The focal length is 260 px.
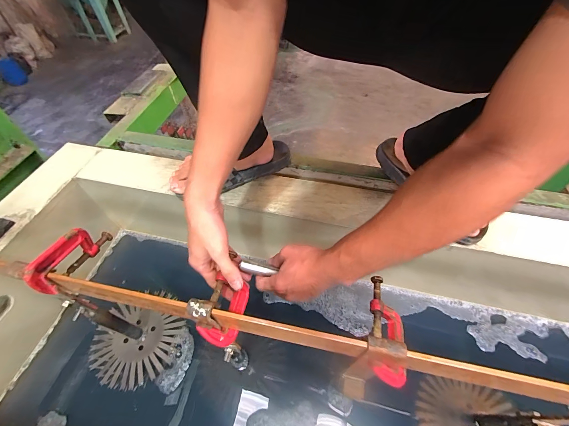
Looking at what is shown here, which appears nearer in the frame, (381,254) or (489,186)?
(489,186)

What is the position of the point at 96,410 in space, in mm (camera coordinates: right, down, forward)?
(-379, 399, 532)

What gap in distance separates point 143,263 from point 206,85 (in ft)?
2.085

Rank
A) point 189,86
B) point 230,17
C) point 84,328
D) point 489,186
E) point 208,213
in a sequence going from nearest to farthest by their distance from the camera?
point 489,186 < point 230,17 < point 208,213 < point 189,86 < point 84,328

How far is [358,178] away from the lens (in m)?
0.590

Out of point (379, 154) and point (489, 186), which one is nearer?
point (489, 186)

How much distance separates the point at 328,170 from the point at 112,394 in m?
0.665

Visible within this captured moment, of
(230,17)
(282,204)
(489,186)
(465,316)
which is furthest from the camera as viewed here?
(465,316)

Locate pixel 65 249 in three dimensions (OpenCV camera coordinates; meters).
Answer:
(-0.301, 0.050, 0.363)

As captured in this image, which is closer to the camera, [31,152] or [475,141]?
[475,141]

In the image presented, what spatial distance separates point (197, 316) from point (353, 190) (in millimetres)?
393

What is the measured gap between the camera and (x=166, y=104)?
86.4 centimetres

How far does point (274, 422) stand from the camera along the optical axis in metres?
0.509

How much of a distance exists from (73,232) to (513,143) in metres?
0.501

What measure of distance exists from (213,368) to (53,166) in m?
0.605

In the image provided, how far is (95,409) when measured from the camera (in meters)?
0.534

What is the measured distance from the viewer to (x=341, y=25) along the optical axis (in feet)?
1.448

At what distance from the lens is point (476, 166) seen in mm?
207

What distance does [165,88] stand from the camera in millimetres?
850

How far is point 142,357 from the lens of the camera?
0.589m

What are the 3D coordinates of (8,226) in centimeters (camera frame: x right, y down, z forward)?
(-54.6, 2.7, 52.1)

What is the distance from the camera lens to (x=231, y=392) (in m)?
0.579

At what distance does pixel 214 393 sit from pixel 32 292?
447mm
